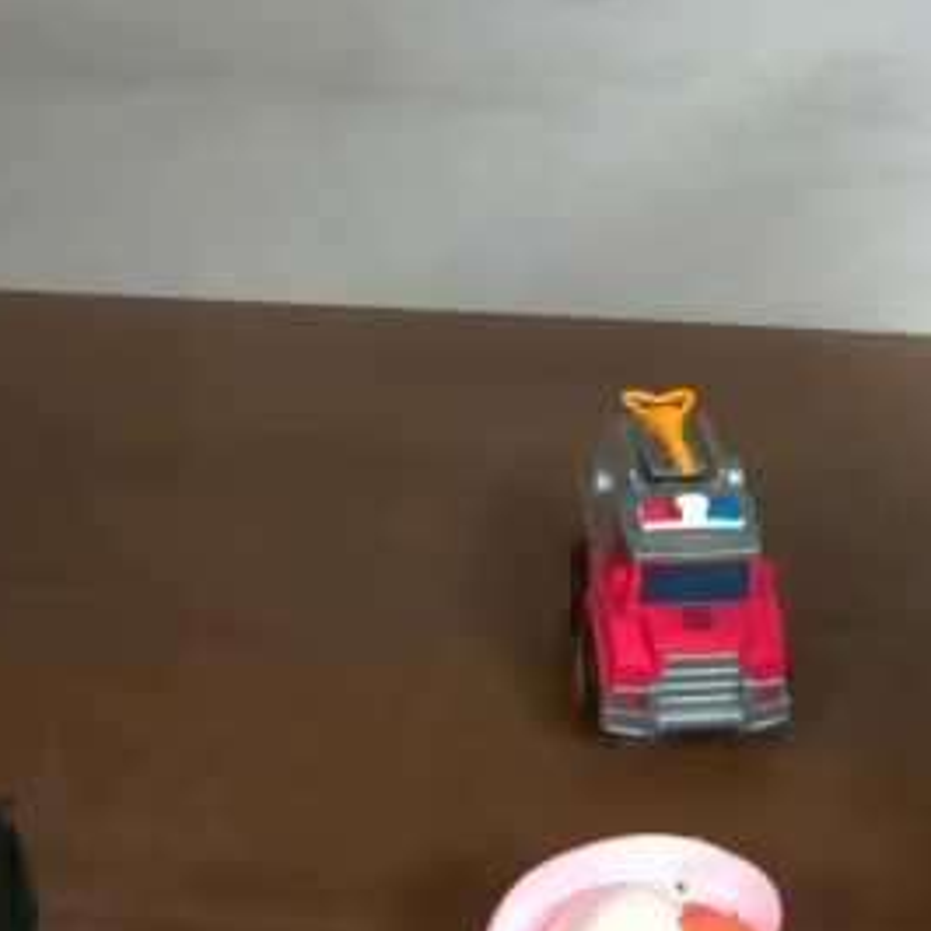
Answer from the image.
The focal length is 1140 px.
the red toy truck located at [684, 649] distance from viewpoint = 0.334 metres
